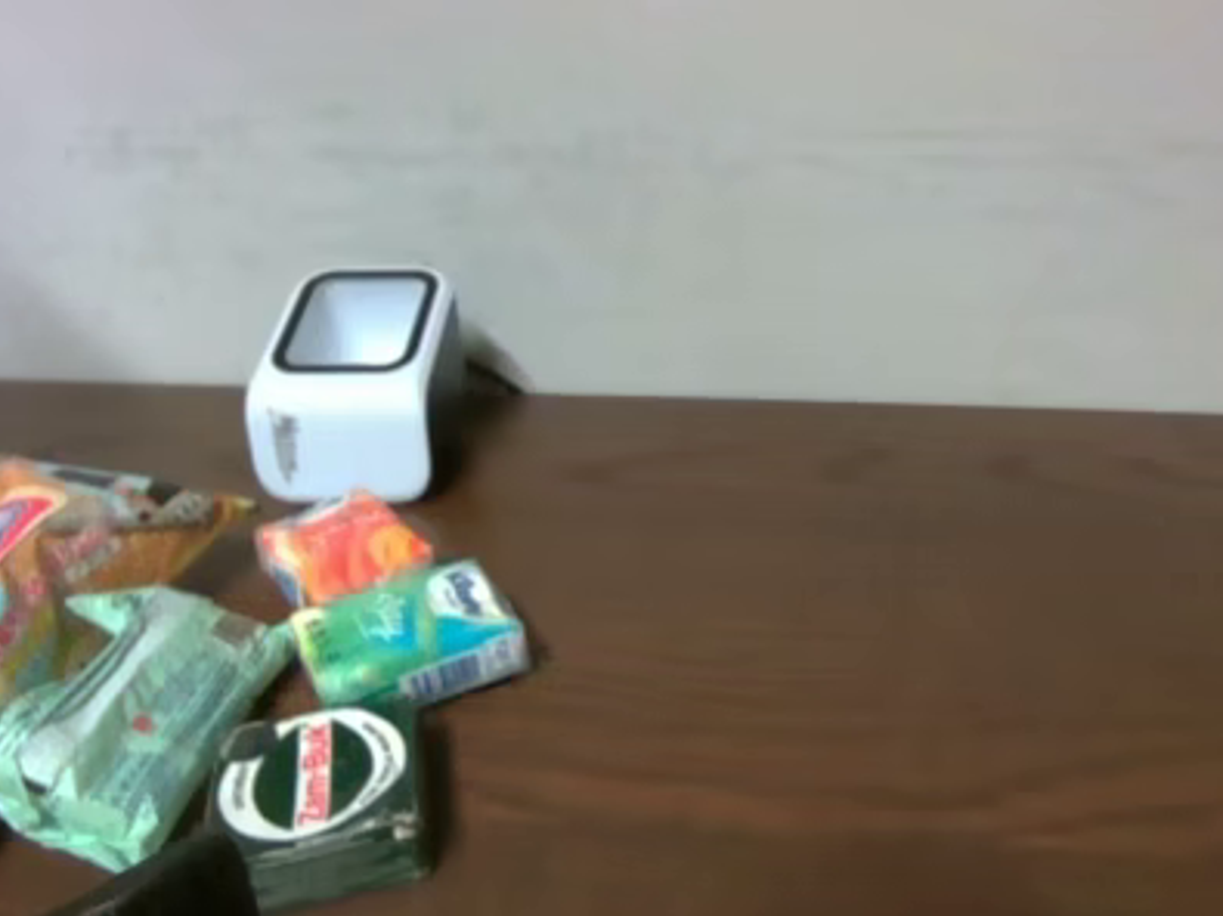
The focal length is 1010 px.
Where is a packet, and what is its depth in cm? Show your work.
Position in the image: (88, 759)
Edge pixels: (10, 824), (225, 610)
Apparent size = √((225 − 10)² + (824 − 610)²) = 303 px
True size ≈ 9.7 cm
Distance = focal length × true size / apparent size = 1010 × 9.7 / 303 = 32.3 cm
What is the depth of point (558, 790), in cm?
33.2
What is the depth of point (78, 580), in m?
0.366
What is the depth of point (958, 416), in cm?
58.8
